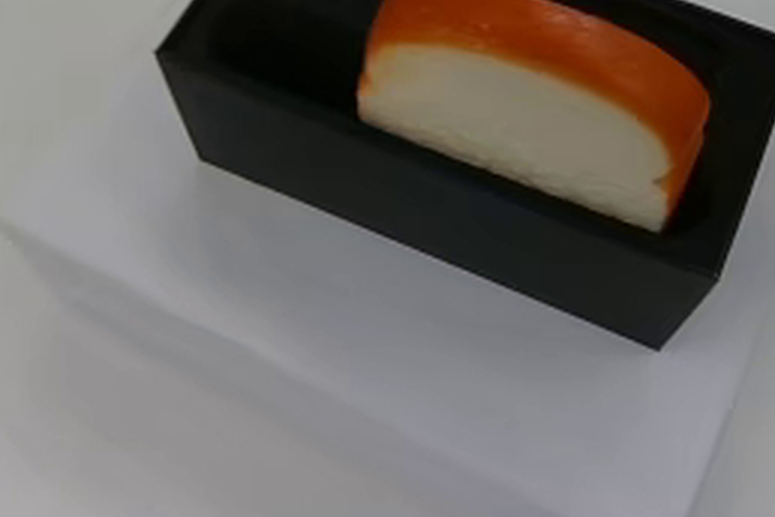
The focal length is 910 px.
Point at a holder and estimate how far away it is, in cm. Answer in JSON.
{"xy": [461, 217], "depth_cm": 30.6}
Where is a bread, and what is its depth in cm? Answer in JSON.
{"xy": [545, 106], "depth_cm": 24.6}
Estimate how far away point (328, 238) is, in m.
0.35
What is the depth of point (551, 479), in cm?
31.2
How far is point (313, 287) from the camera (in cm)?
33.8
